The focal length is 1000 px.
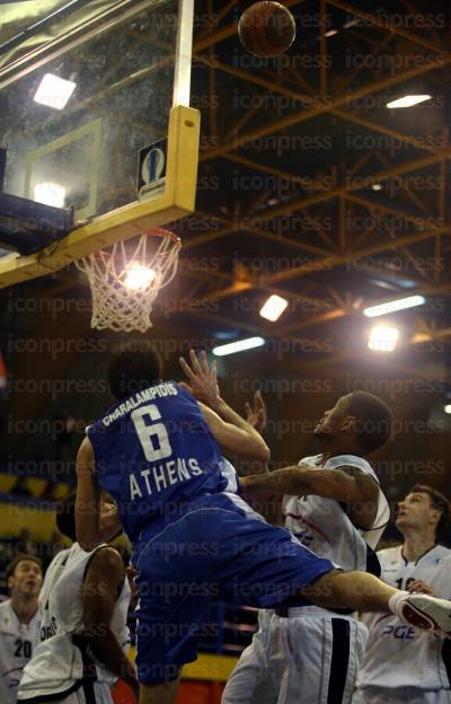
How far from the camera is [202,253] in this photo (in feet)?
61.3

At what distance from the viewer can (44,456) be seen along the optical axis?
2034 centimetres

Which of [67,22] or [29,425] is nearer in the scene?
[67,22]

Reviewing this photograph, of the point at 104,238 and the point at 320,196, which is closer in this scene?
the point at 104,238

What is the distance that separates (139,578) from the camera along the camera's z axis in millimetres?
4375

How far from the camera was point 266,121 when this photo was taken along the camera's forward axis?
46.8 feet

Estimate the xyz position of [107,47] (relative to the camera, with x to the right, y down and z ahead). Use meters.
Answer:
(-0.70, -1.81, 5.96)

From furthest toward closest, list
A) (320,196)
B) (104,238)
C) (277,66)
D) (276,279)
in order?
(276,279) > (320,196) > (277,66) > (104,238)

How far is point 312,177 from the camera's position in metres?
15.7

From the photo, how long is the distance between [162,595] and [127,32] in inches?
129

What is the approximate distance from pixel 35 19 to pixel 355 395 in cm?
337

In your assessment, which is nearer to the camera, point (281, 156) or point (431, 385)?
point (281, 156)

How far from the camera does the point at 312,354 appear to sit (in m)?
22.8

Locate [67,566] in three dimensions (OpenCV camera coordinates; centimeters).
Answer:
(-91, 124, 577)

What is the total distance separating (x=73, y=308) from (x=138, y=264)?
42.2 feet

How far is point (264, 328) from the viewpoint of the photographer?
846 inches

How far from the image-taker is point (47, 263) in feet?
19.0

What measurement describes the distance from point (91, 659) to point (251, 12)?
13.7 feet

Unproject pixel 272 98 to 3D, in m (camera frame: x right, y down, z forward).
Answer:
(0.65, -3.53, 13.97)

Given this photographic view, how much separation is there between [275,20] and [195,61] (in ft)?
21.5

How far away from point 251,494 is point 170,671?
1.09 metres

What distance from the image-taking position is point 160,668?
423 cm

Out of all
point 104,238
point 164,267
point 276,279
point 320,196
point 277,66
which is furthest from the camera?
point 276,279
